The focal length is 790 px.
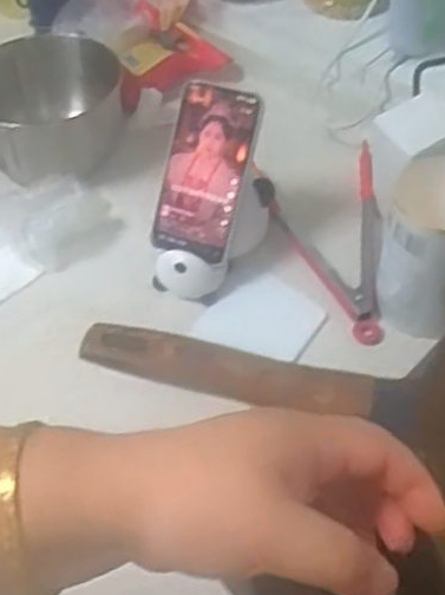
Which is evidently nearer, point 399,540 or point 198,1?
point 399,540

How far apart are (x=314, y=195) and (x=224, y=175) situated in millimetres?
172

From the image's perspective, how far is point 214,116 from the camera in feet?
2.285

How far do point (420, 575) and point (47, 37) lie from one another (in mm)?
680

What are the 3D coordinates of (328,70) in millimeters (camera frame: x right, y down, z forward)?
(123, -263, 913)

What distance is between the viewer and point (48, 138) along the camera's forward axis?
79.3 cm

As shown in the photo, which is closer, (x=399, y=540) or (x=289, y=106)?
(x=399, y=540)

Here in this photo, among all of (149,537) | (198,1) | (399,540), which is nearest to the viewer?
(149,537)

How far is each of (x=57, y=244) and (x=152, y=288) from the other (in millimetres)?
107

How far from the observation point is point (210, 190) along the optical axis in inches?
28.17

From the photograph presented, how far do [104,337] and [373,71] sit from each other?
1.804 feet

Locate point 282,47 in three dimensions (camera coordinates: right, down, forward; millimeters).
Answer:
(73, -304, 957)

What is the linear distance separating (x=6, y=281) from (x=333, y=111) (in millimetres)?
414

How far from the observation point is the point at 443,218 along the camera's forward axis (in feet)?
2.054

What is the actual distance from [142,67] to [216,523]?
74.5 centimetres

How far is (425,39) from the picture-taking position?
2.939 feet

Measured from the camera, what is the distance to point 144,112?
0.921 metres

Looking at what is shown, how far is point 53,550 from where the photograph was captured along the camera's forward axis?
1.010 ft

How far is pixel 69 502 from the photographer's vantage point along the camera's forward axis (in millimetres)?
306

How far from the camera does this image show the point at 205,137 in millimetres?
703

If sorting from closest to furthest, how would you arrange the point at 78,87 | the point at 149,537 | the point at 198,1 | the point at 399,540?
the point at 149,537
the point at 399,540
the point at 78,87
the point at 198,1

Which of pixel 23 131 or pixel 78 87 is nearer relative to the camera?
pixel 23 131

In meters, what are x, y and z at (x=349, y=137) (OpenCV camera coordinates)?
(0.140, -0.176, 0.873)
